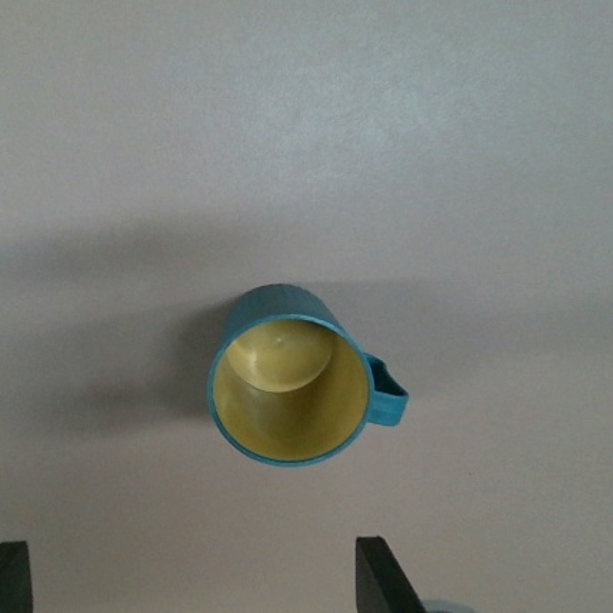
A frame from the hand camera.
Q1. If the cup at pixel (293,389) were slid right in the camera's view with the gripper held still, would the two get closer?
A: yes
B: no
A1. B

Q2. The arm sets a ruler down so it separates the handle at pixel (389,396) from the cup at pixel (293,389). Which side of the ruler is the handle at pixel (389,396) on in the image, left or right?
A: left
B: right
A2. B

